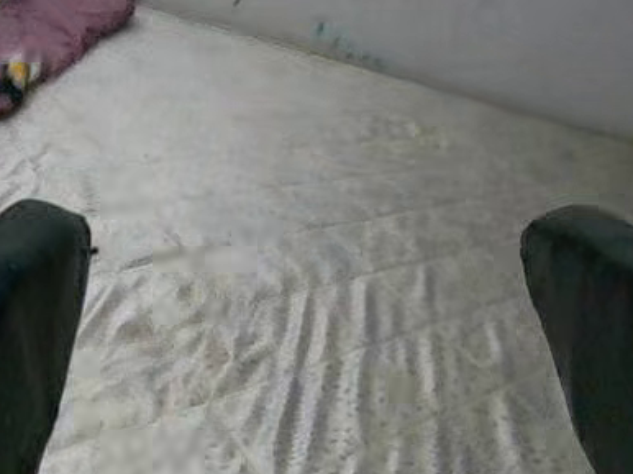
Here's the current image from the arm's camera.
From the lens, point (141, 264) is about 27.2 in away.
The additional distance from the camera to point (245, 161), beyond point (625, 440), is 33.0 in.
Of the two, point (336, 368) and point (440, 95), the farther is point (440, 95).
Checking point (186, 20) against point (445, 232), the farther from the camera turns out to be point (186, 20).
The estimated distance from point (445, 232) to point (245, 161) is 11.3 in.
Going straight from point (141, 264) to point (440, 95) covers 33.7 in.
